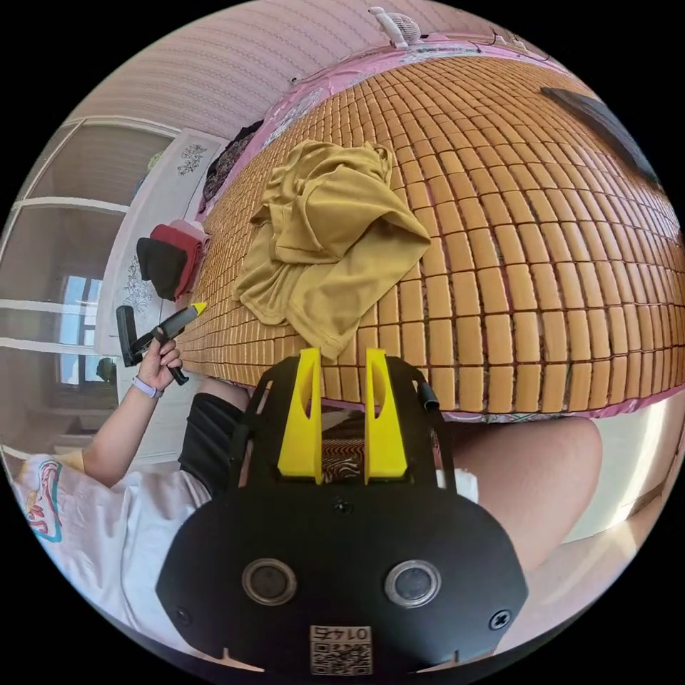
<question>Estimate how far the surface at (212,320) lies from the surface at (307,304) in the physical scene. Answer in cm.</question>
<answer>36.7</answer>
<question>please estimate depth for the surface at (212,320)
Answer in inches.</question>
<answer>16.8</answer>
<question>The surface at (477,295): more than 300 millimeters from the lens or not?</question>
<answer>no</answer>
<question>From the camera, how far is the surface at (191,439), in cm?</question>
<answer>30.0</answer>
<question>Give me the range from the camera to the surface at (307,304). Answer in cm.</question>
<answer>19.7</answer>
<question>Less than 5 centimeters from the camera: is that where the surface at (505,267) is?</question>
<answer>no</answer>
